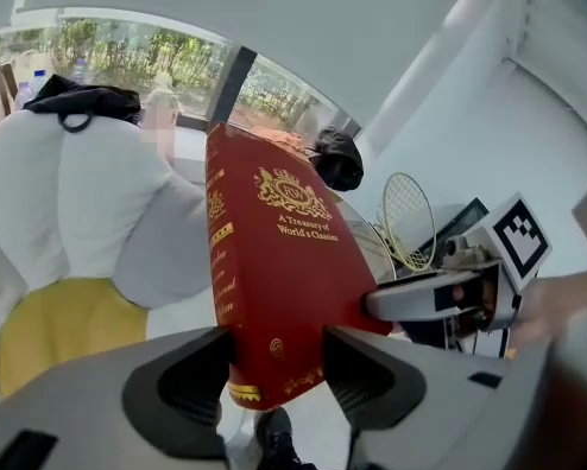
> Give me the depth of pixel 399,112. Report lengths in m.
0.969m, roughly.
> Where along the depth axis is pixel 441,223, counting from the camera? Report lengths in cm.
Roughly 165.0cm from the viewpoint.
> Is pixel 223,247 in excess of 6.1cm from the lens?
yes
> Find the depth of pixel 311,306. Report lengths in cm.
Close to 10.8cm.
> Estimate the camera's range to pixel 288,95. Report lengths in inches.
Roughly 38.5in.
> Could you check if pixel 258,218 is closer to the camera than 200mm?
yes
